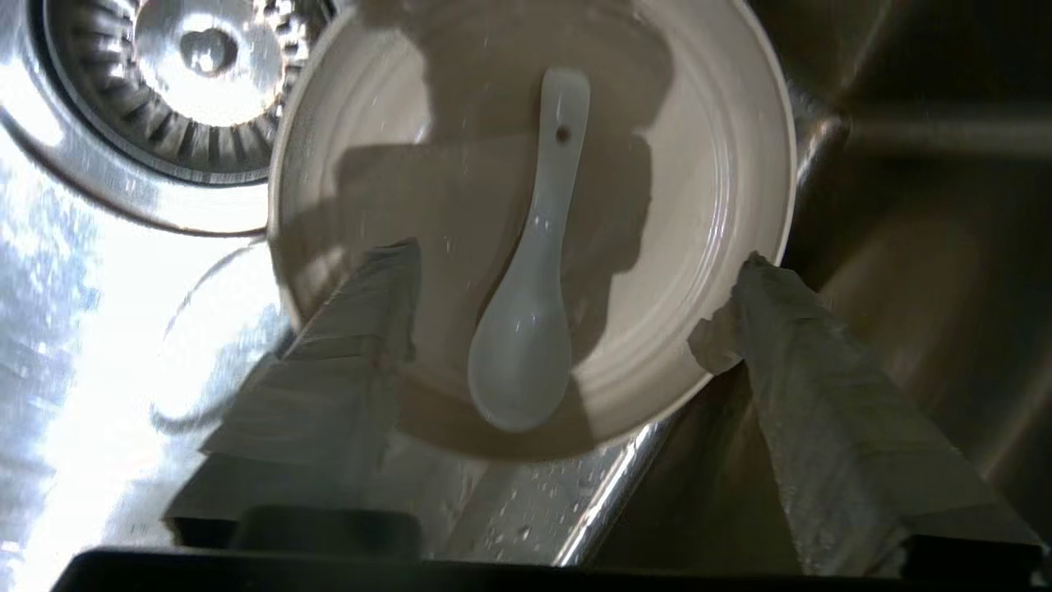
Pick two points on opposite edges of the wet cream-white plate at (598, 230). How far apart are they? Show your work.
Physical size: about 20.5 cm
Endpoints: (269, 230), (786, 230)
Apparent size = 786 - 269 = 517 px
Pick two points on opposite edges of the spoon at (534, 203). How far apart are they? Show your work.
Physical size: about 14.2 cm
Endpoints: (512, 430), (548, 70)
Apparent size = sqrt((548 - 512)^2 + (430 - 70)^2) = 362 px
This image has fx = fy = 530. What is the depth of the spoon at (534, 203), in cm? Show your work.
Depth = focal length * physical size / apparent size = 530 * 14.2 / 362 = 20.8 cm
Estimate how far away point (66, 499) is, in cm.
19.4
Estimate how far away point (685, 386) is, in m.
0.240
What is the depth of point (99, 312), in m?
0.183
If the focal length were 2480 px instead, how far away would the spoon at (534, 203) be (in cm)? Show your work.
Depth = focal length * physical size / apparent size = 2480 * 14.2 / 362 = 97.3 cm
